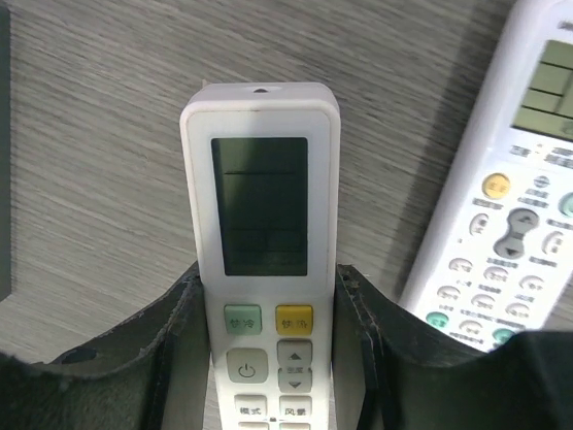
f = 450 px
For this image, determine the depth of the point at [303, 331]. about 5.0 inches
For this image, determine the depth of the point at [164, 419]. about 3.2 inches
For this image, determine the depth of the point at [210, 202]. about 4.3 inches
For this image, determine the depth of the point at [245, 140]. about 4.0 inches
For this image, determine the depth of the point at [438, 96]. about 6.0 inches
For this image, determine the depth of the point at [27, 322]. about 8.5 inches
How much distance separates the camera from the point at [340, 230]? about 6.9 inches
